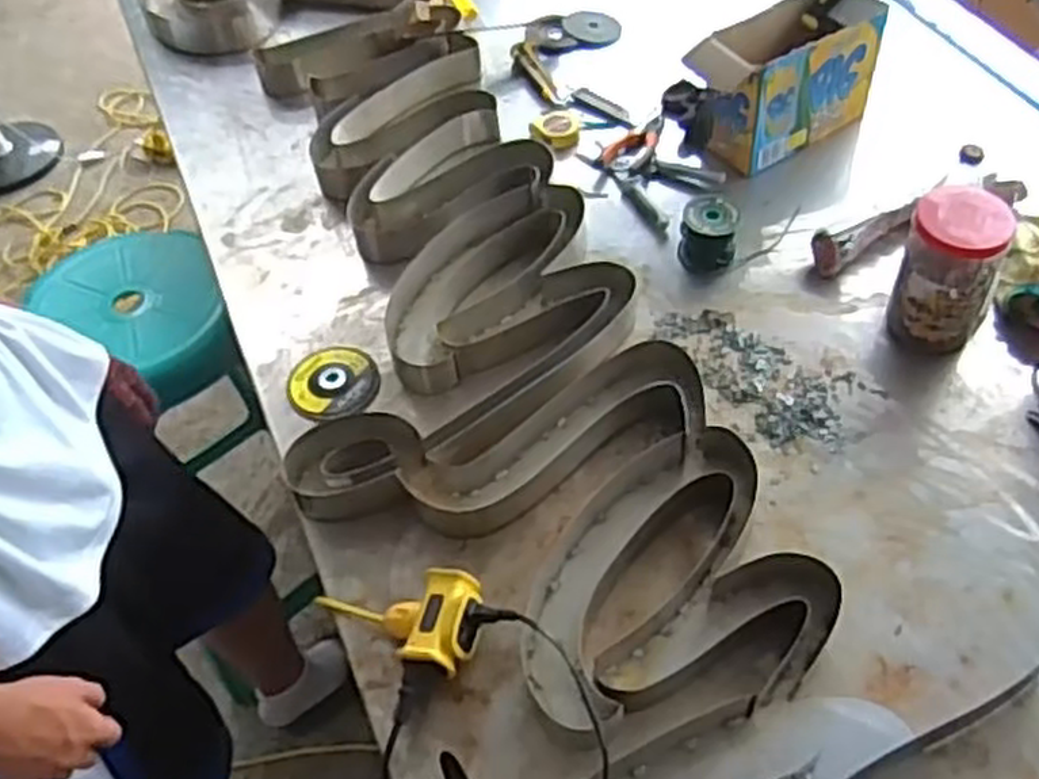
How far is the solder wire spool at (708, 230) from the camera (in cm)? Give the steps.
Edge pixels: (707, 194), (707, 277)
Physical span ≈ 10.1 cm
Apparent span = 277 - 194 = 83 px
Focal length ≈ 960 px
Distance = focal length · physical span / apparent span = 960 · 10.1 / 83 = 116.8 cm
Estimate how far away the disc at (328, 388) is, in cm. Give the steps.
Edge pixels: (286, 382), (380, 382)
Physical span ≈ 10.4 cm
Apparent span = 380 - 286 = 94 px
Distance = focal length · physical span / apparent span = 960 · 10.4 / 94 = 106.2 cm
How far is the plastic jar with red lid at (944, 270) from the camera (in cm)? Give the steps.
Edge pixels: (977, 185), (921, 352)
Physical span ≈ 19.7 cm
Apparent span = √((977 - 921)² + (352 - 185)²) = 176 px
Distance = focal length · physical span / apparent span = 960 · 19.7 / 176 = 107.5 cm
